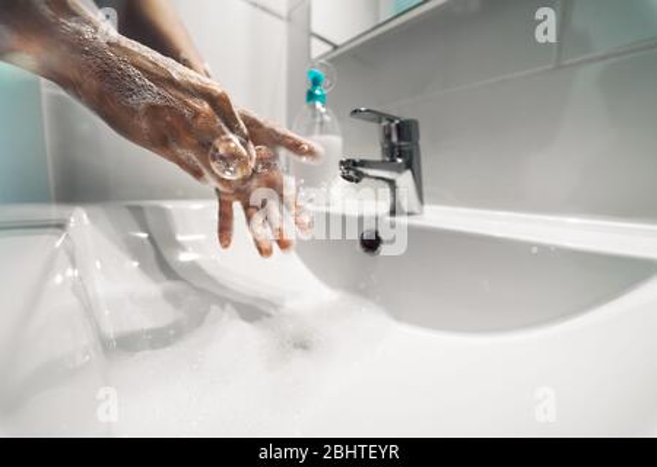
Q: which one closer to camera, the chrome faucet or the clear plastic bottle at pixel [320, 134]?
A: the chrome faucet
Q: Checking: how far is the clear plastic bottle at pixel [320, 134] from the chrome faucet at pixel [392, 161]?
A: roughly 218 millimeters
Q: What distance is the faucet lever handle from the camera at?
A: roughly 505 millimeters
Q: Along the viewing direction, how far away is point [440, 155]?
A: roughly 560 millimeters
Q: Which object, point [583, 283] or point [149, 237], has more distance to the camera?
A: point [149, 237]
